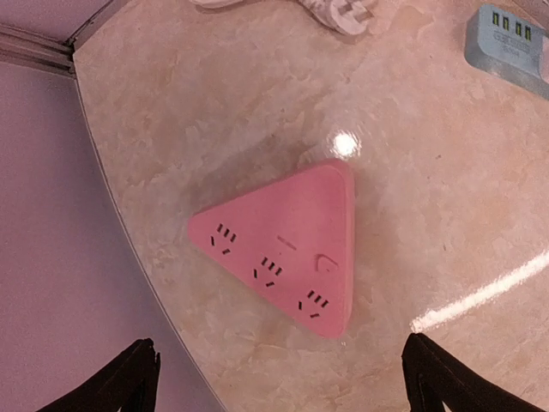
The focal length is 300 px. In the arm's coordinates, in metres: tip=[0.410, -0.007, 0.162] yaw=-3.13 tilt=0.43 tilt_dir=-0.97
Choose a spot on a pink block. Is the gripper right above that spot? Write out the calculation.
Pink block: at (283, 236)
Spot straight below the gripper: (319, 263)
Gap right in the picture ~ -0.025 m
Gap up in the picture ~ 0.018 m
Picture right, in the arm's axes = (cos(yaw), sin(yaw)) = (cos(-3.13), sin(-3.13)) = (-1.000, -0.012)
Picture up, in the arm's axes = (-sin(yaw), cos(yaw)) = (0.012, -1.000)
Move = gap right * picture right + gap up * picture up = -0.025 * (-1.000, -0.012) + 0.018 * (0.012, -1.000) = (0.025, -0.018) m
Goal = tip + move = (0.410, -0.007) + (0.025, -0.018) = (0.435, -0.025) m
Length of the move = sqrt(0.025**2 + (-0.018)**2) = 0.031 m
Lined up (within 0.02 m)? 0.031 >= 0.02, so no
